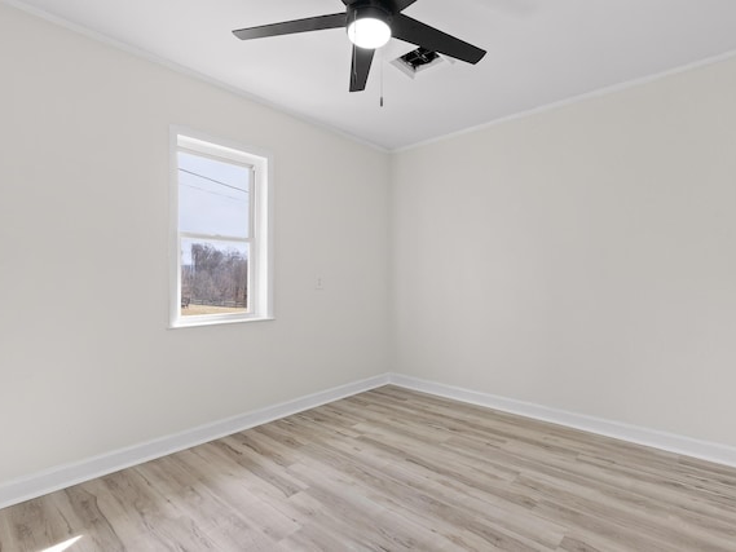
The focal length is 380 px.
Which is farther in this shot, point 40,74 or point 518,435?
point 518,435

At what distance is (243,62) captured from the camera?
9.08 feet

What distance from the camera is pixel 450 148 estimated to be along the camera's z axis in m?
4.05

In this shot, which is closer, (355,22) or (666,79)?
(355,22)

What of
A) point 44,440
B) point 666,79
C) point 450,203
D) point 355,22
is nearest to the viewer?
point 355,22

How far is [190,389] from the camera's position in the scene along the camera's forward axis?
2.94 meters

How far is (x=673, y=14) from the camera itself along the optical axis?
2.18 m

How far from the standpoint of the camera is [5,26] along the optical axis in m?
2.19

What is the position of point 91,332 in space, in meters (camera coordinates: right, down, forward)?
(-1.75, 0.36, 2.48)

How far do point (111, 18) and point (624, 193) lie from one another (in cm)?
369

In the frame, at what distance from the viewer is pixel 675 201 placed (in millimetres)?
2724

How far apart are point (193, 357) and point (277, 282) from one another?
0.94 metres

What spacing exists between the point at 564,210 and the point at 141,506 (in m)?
3.64

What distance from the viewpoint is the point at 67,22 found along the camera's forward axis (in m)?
2.38

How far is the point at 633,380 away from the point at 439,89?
274 centimetres

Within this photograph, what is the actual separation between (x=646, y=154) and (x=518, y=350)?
6.20 ft

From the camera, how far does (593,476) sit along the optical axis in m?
2.41

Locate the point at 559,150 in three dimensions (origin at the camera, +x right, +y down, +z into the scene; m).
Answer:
(1.66, -1.09, 3.30)

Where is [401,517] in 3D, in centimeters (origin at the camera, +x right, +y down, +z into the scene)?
(18, 128, 204)

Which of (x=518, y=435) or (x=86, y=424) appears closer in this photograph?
(x=86, y=424)

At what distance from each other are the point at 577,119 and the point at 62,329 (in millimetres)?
4037

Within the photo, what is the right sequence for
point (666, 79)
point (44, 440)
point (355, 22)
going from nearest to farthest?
point (355, 22) → point (44, 440) → point (666, 79)

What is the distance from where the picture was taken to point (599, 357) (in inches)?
121
